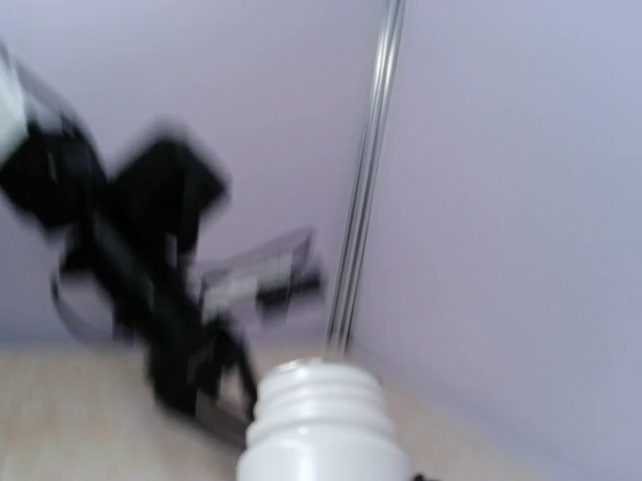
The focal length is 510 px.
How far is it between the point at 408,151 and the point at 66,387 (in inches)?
26.36

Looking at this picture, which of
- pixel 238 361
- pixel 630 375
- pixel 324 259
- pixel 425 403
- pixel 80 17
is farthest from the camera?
pixel 324 259

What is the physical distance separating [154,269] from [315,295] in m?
0.122

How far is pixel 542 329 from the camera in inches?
25.52

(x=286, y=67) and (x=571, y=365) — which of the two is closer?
(x=571, y=365)

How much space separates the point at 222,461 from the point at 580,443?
439 mm

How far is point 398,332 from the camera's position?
893 millimetres

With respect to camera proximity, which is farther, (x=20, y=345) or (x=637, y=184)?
(x=20, y=345)

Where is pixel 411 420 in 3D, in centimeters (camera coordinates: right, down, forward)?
(13.6, 25.5, 69.9)

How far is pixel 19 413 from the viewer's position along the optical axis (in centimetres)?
51.7

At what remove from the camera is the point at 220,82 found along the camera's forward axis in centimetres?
80.1

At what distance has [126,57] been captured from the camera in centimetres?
71.5

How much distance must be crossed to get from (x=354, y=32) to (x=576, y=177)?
502mm

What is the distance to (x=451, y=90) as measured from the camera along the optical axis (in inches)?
32.31

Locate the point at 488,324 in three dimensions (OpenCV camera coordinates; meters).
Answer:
(0.253, 0.123, 0.728)

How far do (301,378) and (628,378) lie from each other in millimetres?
597

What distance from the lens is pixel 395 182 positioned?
0.928m

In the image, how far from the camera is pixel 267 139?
0.868m

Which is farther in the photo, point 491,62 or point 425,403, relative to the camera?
point 425,403

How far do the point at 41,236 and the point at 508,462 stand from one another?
0.724 m

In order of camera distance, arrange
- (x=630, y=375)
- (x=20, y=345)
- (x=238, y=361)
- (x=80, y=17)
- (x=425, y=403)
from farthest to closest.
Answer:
(x=425, y=403)
(x=20, y=345)
(x=80, y=17)
(x=630, y=375)
(x=238, y=361)

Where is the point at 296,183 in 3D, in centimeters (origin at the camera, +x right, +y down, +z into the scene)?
(-3.5, -10.3, 91.8)

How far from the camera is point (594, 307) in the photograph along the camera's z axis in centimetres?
58.7
